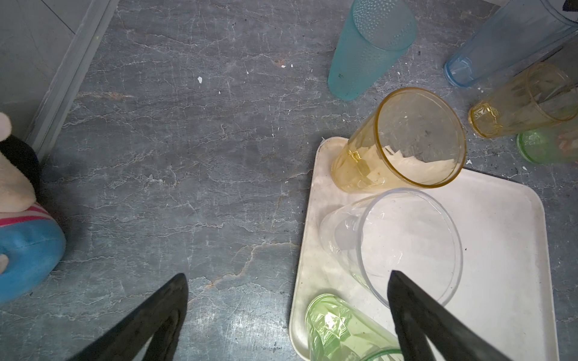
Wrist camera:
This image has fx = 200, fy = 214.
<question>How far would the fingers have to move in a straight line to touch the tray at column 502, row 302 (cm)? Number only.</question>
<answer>39.3</answer>
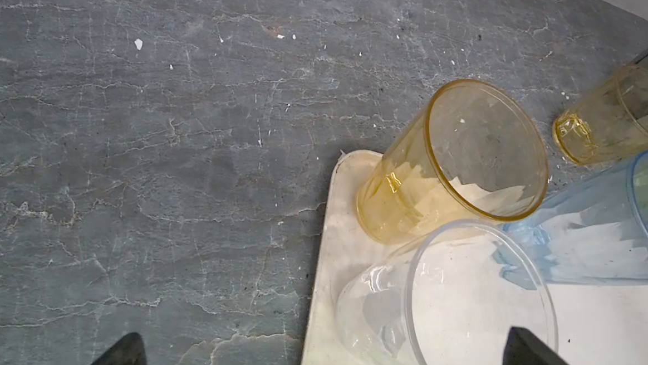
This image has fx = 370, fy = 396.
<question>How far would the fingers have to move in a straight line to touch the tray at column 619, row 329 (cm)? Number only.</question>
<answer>40.8</answer>
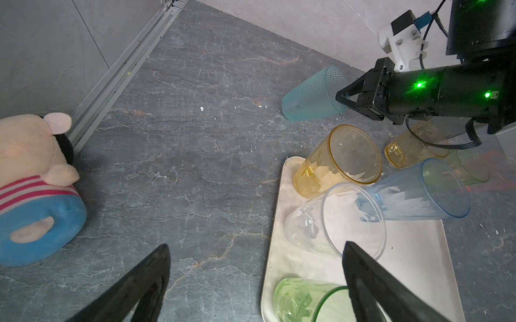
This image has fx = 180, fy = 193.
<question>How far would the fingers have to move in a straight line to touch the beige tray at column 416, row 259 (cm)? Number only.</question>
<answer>43.3</answer>
